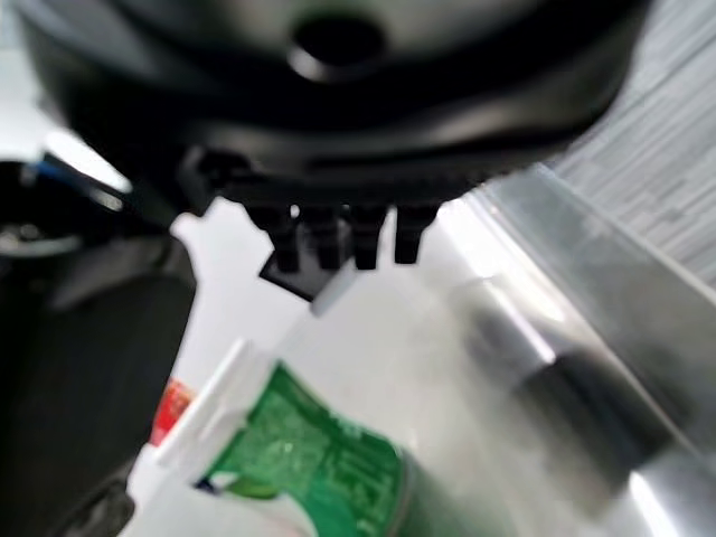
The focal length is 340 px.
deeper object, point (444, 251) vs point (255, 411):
Point (444, 251)
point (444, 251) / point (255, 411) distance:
17.9 cm
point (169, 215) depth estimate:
8.2 cm
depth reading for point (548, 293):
15.4 cm
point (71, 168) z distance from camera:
5.5 cm
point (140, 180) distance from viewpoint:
6.4 cm
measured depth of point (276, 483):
12.5 cm
